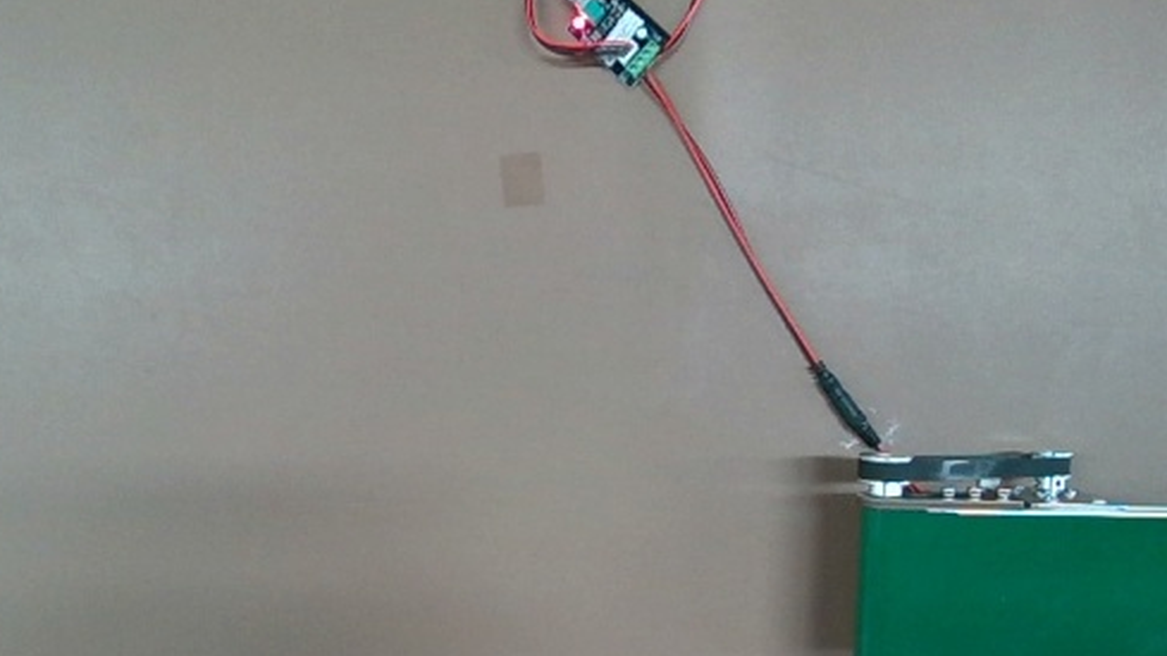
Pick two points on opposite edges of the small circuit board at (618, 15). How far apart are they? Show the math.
True size ≈ 3.2 cm
Edge pixels: (592, 42), (634, 0)
Size in pixels = √((634 − 592)² + (42 − 0)²) = 59 px
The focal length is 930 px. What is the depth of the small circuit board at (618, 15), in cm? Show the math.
Depth = focal length × true size ÷ size in pixels = 930 × 3.2 ÷ 59 = 50.4 cm
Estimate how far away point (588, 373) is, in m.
0.547
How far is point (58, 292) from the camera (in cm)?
55.5
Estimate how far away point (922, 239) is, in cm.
52.8
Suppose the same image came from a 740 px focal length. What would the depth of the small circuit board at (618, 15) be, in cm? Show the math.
Depth = focal length × true size ÷ size in pixels = 740 × 3.2 ÷ 59 = 40.1 cm
